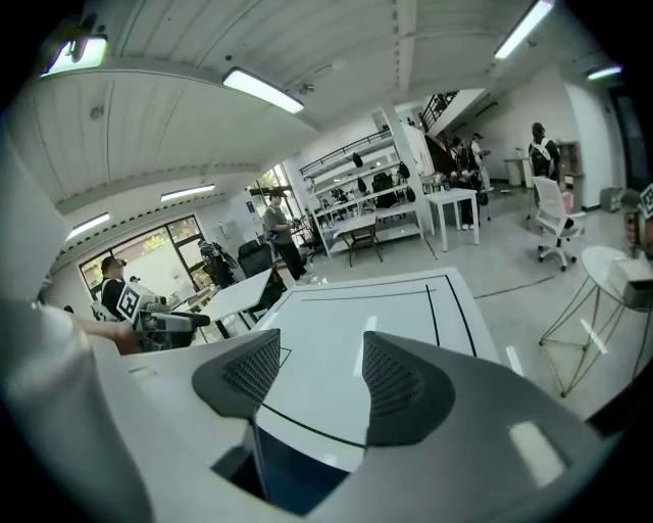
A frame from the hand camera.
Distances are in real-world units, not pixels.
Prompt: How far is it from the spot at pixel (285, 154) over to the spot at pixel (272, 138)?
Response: 69 cm

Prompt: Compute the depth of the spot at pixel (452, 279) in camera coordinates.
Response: 41 cm

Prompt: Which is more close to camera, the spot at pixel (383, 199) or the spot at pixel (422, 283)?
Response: the spot at pixel (422, 283)

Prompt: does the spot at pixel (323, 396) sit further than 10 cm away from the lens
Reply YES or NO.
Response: YES

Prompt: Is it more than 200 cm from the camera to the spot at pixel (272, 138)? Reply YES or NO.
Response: YES

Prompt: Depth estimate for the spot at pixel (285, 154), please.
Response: 324 cm

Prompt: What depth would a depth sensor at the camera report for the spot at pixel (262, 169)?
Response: 361 cm

